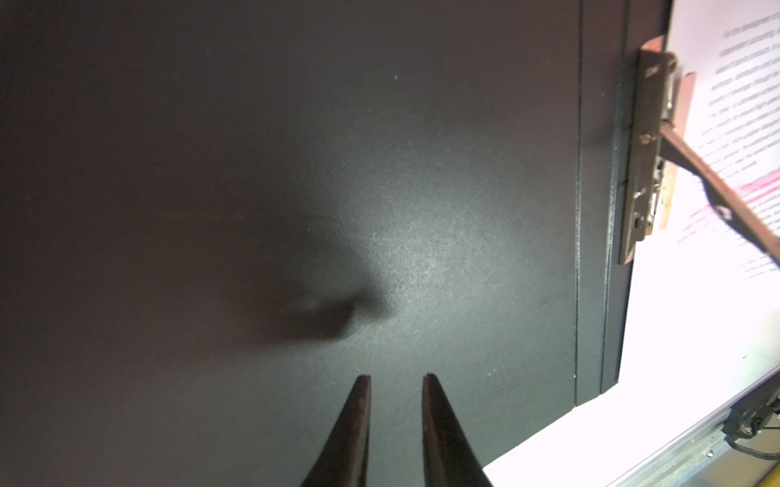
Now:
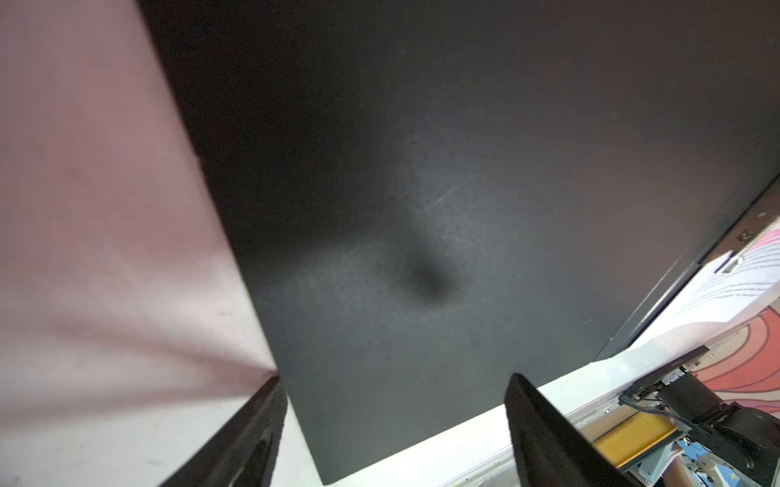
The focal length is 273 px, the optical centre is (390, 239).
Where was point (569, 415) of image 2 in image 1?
[638, 469]
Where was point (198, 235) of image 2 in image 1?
out of view
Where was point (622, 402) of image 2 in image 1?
[724, 437]
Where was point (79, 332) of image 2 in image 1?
out of view
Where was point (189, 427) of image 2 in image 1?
out of view
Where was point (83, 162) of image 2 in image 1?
out of view
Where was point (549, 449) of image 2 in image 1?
on the gripper
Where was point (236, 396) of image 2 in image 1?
out of view
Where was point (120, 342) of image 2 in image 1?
out of view
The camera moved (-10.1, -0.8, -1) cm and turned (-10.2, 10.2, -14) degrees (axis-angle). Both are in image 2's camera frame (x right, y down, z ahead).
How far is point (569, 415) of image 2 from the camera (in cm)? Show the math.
Match in image 1: (638, 469)
Lens distortion: small, but non-square pixels can throw off triangulation
Depth by eye ~ 38.4 cm
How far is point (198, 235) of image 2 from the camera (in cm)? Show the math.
Match in image 1: out of view, so can't triangulate
Depth by eye ~ 5.8 cm
